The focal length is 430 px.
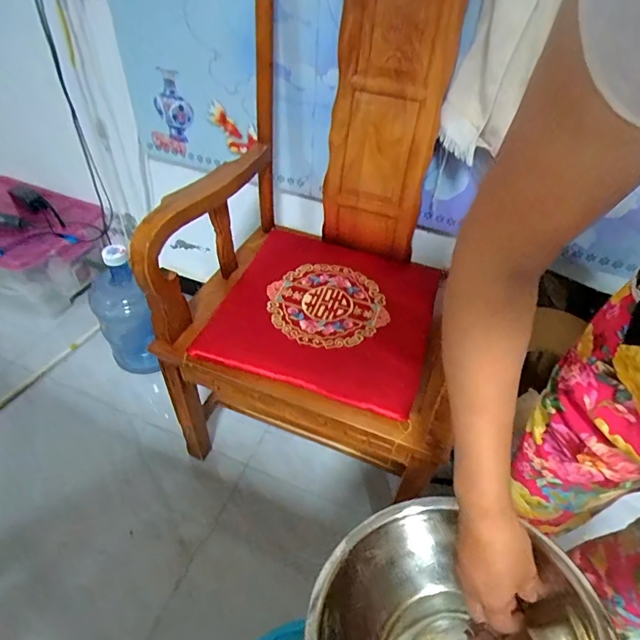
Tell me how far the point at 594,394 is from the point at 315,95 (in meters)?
0.77

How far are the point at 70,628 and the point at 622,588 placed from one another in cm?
96.0

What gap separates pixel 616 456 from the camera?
505mm

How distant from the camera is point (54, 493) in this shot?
3.343ft

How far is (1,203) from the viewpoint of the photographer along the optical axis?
1342mm

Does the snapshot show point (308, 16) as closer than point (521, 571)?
No

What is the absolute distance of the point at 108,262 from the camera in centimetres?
105.6

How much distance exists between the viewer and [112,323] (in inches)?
44.93

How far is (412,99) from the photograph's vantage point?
76.9cm

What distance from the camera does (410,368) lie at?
0.75 m

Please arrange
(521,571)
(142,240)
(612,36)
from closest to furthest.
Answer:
(612,36), (521,571), (142,240)

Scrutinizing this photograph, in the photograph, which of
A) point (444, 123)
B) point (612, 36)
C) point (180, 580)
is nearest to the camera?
point (612, 36)

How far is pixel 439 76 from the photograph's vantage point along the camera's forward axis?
2.403 feet

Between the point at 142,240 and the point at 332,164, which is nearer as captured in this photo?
the point at 142,240

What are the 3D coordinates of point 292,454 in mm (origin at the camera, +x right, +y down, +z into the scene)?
(-72, 354, 1142)

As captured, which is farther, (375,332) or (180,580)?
(180,580)

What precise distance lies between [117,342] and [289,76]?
804 millimetres

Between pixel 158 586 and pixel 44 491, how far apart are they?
352 millimetres

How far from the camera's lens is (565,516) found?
61.7 cm

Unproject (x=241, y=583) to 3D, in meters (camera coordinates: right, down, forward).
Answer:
(-0.183, 0.611, 1.004)

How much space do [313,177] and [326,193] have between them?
0.17 m

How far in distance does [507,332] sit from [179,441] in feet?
3.42

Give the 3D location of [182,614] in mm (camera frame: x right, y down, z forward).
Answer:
(-299, 643, 946)
